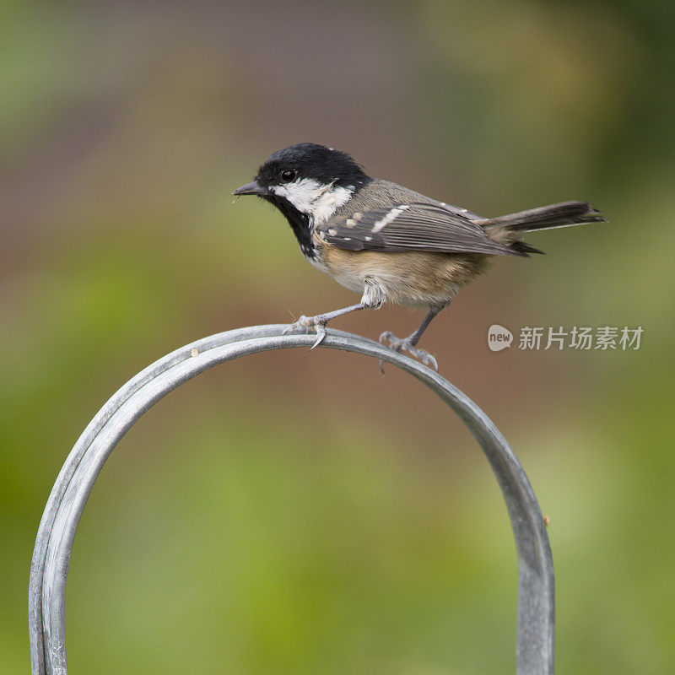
Comparing the surface at [112, 347] with the bird @ [391, 236], the nearer to the camera is the bird @ [391, 236].
In this image, the depth of the surface at [88, 63] is roughly 456 millimetres.
The range from the camera to the surface at [157, 326] is 381 millimetres.
